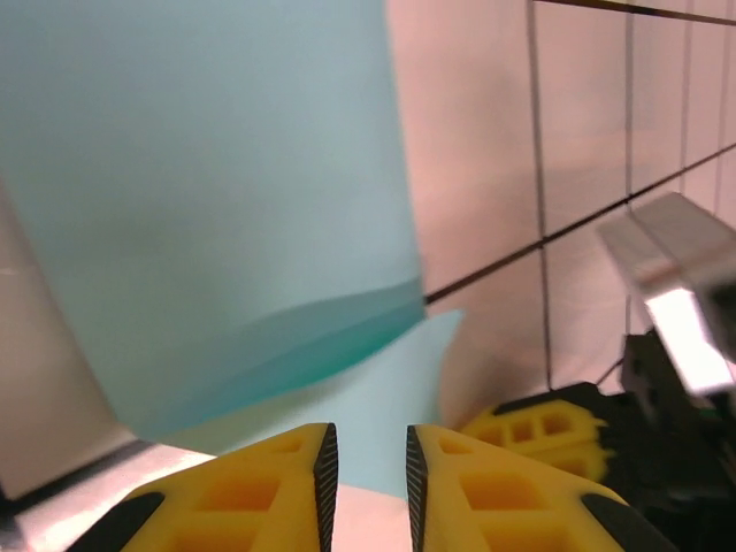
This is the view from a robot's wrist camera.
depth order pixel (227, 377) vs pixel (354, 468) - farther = pixel (354, 468)
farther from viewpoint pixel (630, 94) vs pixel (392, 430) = pixel (630, 94)
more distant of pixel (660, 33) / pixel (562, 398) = pixel (660, 33)
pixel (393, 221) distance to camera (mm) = 142
